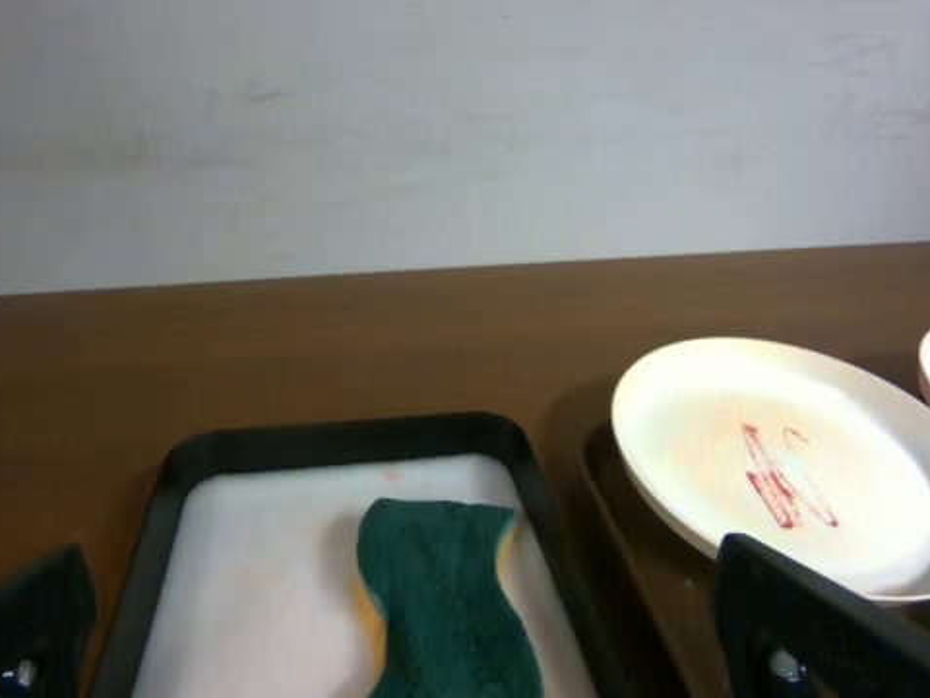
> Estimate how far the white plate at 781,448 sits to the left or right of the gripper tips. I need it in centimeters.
21.5 cm right, roughly.
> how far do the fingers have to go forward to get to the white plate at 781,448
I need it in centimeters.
It's 22.6 cm.
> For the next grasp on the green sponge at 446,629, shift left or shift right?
My answer: right.
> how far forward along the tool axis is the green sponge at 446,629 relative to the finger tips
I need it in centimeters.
9.7 cm forward.
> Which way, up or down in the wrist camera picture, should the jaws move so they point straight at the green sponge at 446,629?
Down, as the camera sees it.
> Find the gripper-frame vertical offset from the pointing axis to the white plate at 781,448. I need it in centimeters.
Move the gripper 13.5 cm down.
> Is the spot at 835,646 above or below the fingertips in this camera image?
In the camera image, the spot at 835,646 is below the fingertips.
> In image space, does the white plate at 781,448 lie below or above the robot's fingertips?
In the picture, the white plate at 781,448 is above the robot's fingertips.
